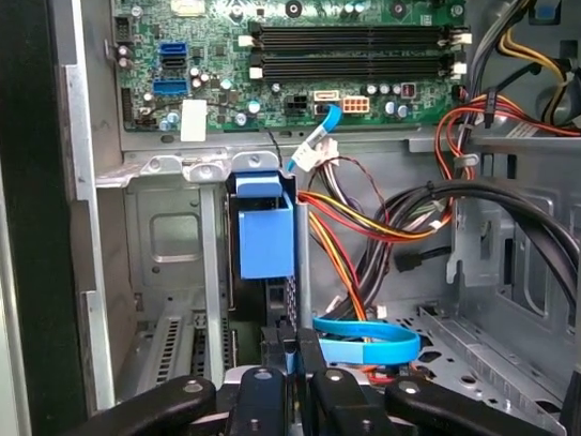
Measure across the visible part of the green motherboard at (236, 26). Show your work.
True size: about 23.6 cm
Edge pixels: (115, 26), (459, 26)
Size in the image = 459 - 115 = 344 px
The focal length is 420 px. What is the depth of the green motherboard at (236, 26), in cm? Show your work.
Depth = focal length * true size / size in the image = 420 * 23.6 / 344 = 28.8 cm
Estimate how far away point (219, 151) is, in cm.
30.5
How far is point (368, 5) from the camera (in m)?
0.300
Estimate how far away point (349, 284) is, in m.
0.255
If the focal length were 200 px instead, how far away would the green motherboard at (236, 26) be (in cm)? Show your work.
Depth = focal length * true size / size in the image = 200 * 23.6 / 344 = 13.7 cm
